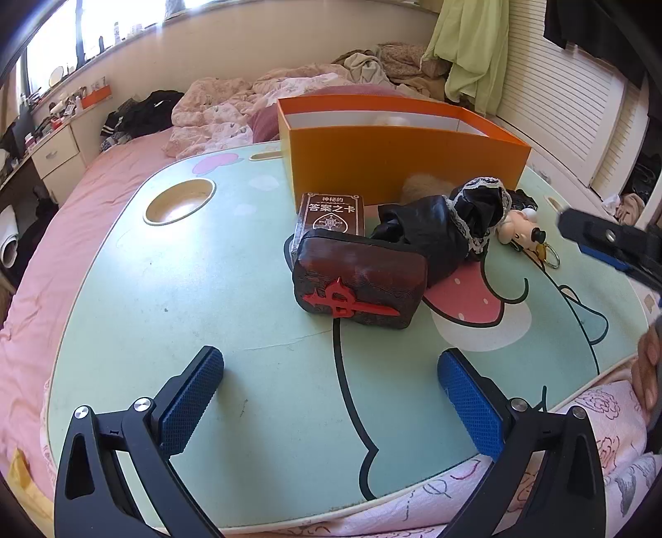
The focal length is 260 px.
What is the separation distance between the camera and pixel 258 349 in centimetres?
12.0

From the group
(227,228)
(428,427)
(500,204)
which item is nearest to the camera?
(428,427)

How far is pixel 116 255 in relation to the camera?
0.166m

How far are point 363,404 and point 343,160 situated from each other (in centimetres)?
14.5

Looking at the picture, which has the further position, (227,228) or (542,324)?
(227,228)

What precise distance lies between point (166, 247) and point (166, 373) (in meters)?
0.103

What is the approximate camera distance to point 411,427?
93mm

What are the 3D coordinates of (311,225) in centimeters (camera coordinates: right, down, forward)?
(-0.9, -3.1, 14.4)

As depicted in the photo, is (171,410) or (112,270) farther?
(112,270)

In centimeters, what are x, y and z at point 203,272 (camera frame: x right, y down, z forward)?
(-8.1, -0.4, 15.2)

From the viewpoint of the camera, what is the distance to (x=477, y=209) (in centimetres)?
12.9

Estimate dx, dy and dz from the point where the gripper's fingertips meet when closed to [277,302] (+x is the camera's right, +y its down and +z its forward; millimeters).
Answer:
(-27, -22, 6)

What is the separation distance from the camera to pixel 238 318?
0.131m

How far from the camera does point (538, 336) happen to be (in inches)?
4.50

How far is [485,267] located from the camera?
5.97 inches

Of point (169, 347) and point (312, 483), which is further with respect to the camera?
point (169, 347)

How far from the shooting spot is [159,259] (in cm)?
16.1

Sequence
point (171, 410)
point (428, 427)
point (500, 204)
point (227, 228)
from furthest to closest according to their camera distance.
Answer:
point (227, 228), point (500, 204), point (428, 427), point (171, 410)

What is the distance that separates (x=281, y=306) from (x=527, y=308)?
15.6 centimetres

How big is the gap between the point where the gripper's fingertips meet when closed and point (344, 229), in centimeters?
6.5

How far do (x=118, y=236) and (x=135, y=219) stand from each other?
25 mm

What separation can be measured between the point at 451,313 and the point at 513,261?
3.27 inches

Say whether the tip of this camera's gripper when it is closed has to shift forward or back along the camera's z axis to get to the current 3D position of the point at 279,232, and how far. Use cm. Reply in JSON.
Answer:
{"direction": "forward", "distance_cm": 4.2}

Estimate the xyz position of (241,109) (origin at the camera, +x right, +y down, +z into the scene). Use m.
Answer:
(-0.263, -0.520, 0.621)

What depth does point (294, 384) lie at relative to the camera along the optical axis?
0.108m

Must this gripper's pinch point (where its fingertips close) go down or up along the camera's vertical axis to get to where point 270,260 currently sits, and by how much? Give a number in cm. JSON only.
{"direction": "up", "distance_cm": 4.6}

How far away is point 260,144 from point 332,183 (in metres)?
0.176
